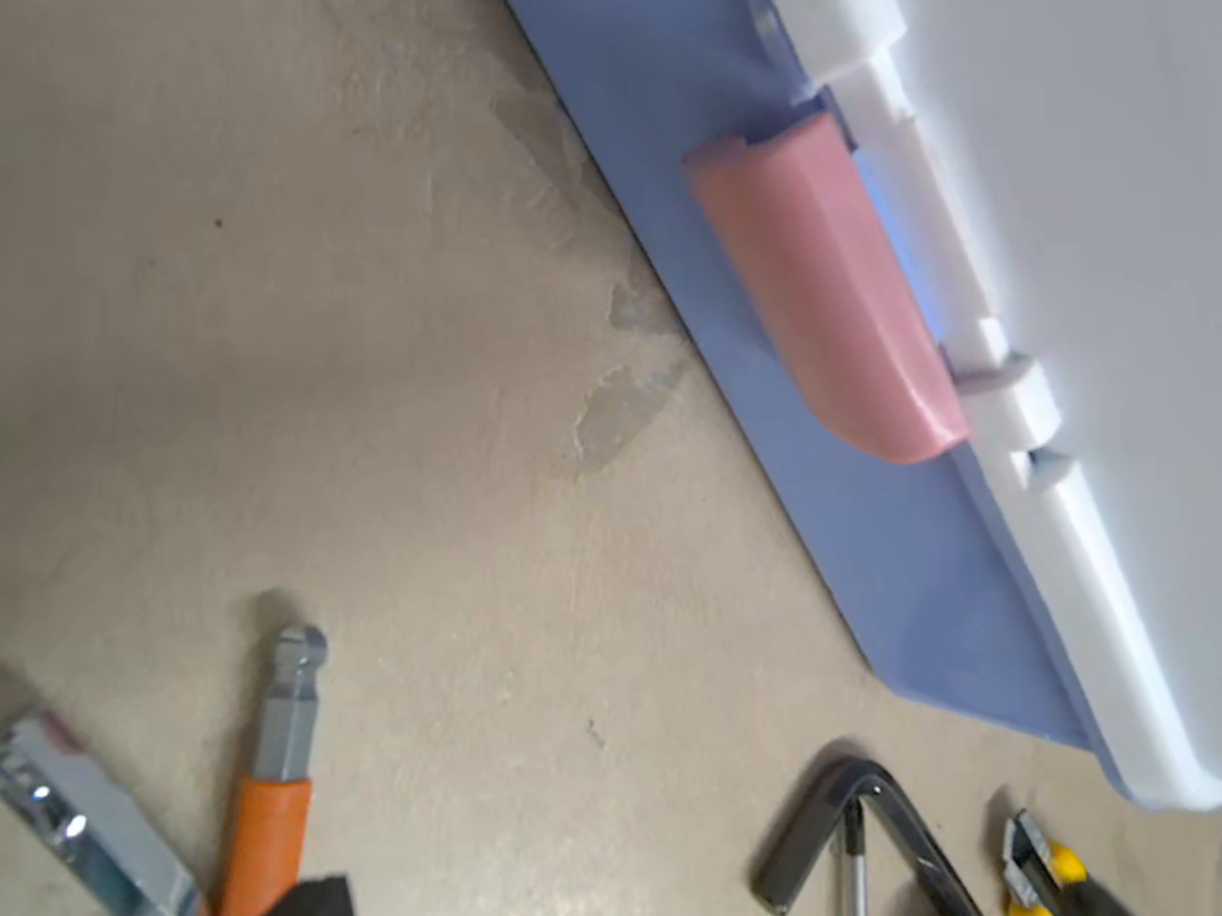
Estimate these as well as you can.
How much is the width of the pink latch? Measure in cm. Format: JSON
Answer:
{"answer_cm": 2.3}
